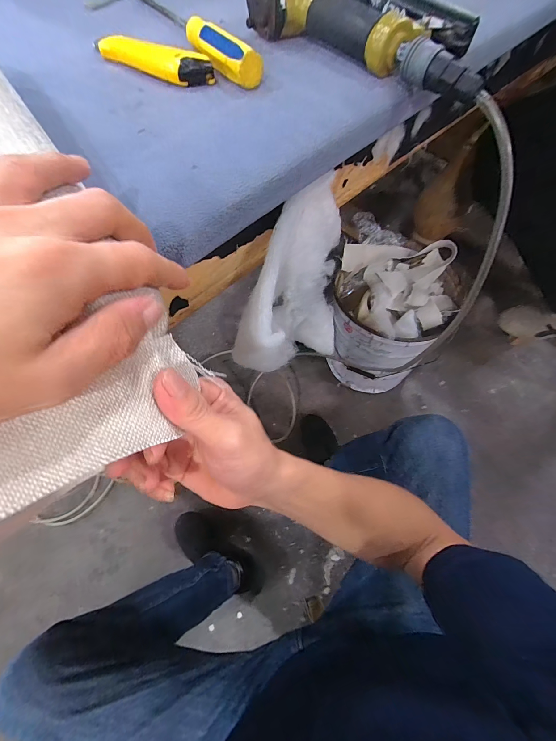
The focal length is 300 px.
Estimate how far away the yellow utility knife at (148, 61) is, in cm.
30.5
